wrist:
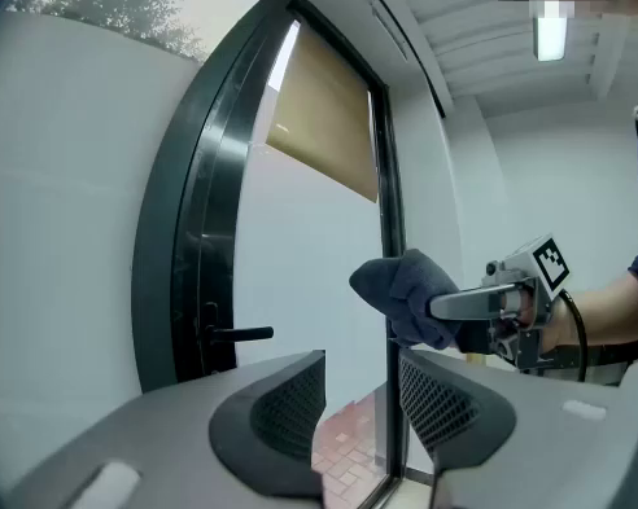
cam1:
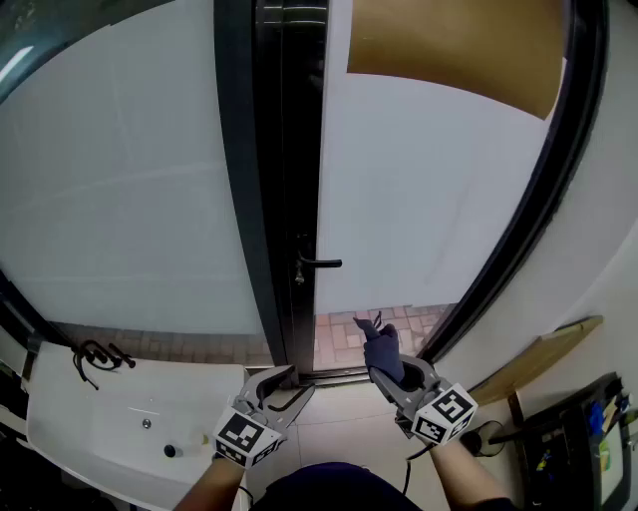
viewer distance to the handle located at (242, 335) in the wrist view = 353 mm
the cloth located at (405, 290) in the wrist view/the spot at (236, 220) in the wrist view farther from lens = the spot at (236, 220) in the wrist view
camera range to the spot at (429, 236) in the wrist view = 846 mm
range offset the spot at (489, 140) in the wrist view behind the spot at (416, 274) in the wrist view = 875 mm
